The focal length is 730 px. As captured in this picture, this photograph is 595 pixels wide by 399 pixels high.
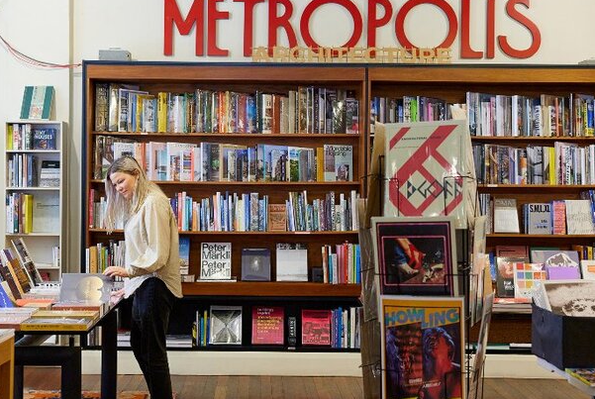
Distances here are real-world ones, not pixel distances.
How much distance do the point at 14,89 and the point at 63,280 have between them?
272 centimetres

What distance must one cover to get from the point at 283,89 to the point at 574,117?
7.90 ft

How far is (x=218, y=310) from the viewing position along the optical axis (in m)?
6.07

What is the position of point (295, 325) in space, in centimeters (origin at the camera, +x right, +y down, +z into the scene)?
(-2, 105, 611)

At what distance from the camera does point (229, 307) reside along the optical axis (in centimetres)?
609

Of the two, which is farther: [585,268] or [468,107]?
[468,107]

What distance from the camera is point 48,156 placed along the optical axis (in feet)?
19.7

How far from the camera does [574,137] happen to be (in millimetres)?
6087

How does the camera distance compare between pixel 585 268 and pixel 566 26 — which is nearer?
pixel 585 268

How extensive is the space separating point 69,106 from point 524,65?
12.4 feet

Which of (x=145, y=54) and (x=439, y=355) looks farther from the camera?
(x=145, y=54)

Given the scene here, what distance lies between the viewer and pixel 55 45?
6.18 metres

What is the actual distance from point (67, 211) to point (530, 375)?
4.09 m

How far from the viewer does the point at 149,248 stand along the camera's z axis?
421 centimetres

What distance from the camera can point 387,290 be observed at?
2886 mm

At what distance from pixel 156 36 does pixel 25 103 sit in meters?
1.24

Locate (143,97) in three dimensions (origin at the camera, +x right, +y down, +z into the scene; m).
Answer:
(-1.27, -0.84, 6.01)

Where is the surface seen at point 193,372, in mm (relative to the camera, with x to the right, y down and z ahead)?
(-844, 1406, 5917)

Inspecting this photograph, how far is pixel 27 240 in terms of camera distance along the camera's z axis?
618 centimetres

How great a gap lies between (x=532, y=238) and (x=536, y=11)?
1.93m

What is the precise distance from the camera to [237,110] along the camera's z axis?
6.02m

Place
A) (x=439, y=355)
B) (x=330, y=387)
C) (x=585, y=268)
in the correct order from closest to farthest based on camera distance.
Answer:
1. (x=439, y=355)
2. (x=585, y=268)
3. (x=330, y=387)

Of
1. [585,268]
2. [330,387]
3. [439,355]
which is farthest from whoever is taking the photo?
[330,387]
